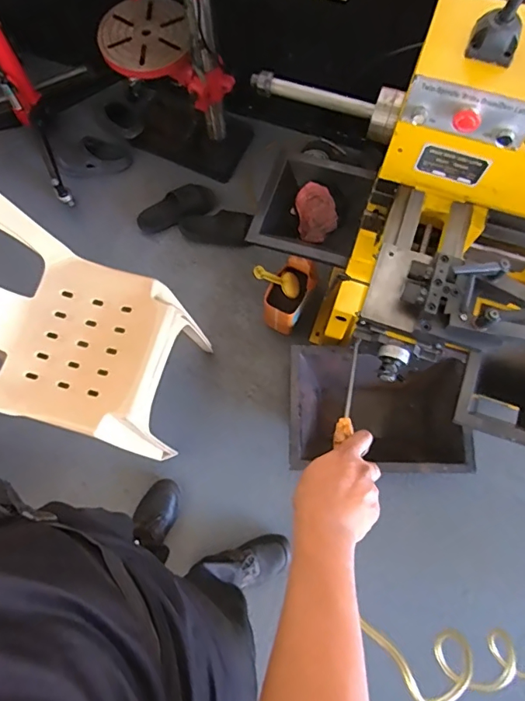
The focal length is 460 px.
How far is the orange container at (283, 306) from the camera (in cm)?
134.7
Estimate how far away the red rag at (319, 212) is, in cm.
124.8
